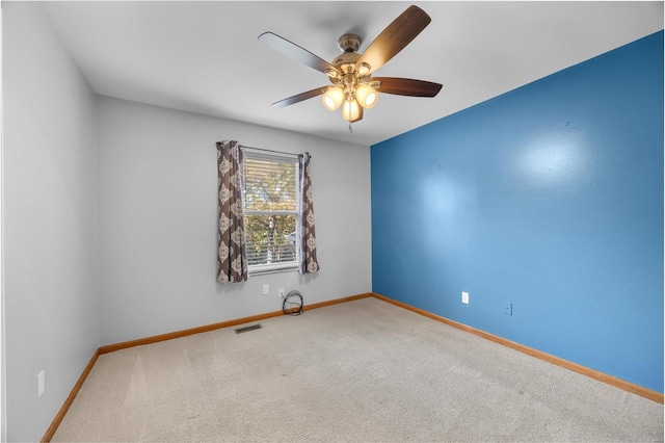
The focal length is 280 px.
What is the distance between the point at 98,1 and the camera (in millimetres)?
1535

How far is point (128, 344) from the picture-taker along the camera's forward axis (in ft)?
8.88

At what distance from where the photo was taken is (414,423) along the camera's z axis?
168 centimetres

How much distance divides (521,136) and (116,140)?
12.6ft

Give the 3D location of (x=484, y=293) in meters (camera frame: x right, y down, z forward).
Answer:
(1.59, 0.76, 2.92)

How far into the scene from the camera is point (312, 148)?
3912 mm

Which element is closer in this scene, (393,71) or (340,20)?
(340,20)

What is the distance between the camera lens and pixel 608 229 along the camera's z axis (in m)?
2.09

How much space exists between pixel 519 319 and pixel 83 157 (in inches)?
159

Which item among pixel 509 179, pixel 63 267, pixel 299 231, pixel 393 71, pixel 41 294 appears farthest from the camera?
pixel 299 231

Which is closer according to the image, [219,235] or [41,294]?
[41,294]

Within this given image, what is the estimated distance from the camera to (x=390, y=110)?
3.04m

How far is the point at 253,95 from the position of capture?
264 centimetres

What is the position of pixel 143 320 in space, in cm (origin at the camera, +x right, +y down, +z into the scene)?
(-189, 99, 280)

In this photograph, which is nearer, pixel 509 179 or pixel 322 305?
pixel 509 179

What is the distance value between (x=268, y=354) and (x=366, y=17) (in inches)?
107

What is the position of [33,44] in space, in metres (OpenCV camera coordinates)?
(-1.62, -0.96, 1.51)

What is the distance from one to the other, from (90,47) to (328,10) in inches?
65.7

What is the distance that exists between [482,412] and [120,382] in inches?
102

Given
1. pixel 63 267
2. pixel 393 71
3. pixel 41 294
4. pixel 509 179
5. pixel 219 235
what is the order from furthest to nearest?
pixel 219 235 > pixel 509 179 > pixel 393 71 > pixel 63 267 > pixel 41 294

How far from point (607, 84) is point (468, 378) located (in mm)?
2441

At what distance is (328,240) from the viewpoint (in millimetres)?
4070

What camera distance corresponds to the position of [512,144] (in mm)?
2656
